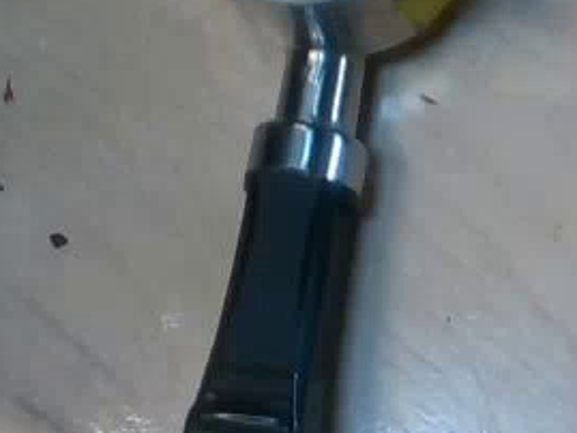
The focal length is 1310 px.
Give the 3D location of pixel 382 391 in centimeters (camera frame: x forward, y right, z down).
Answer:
(29.7, 2.1, 4.0)

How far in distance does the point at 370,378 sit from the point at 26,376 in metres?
0.082

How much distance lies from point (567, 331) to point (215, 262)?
0.084 meters

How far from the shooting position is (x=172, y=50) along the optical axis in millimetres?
328

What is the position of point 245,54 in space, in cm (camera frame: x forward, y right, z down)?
(32.3, -1.0, -3.8)

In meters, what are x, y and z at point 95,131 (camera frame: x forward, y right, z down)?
(0.328, -0.046, -0.020)

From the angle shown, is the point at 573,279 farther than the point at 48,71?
No

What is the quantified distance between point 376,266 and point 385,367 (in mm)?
24

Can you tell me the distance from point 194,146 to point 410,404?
0.081 metres

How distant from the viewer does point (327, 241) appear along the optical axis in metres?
0.289

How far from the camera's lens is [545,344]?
29.0 centimetres

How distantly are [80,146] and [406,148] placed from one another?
0.260 feet

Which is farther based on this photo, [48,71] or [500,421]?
[48,71]

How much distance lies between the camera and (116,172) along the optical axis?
1.065 feet

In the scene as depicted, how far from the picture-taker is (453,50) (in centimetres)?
31.0

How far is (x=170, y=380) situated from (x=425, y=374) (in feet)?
0.198

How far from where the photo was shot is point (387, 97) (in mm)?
312

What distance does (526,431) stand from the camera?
28.7cm

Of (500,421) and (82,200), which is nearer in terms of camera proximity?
(500,421)

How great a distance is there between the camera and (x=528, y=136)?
0.301 metres

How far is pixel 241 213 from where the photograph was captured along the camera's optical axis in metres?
0.314
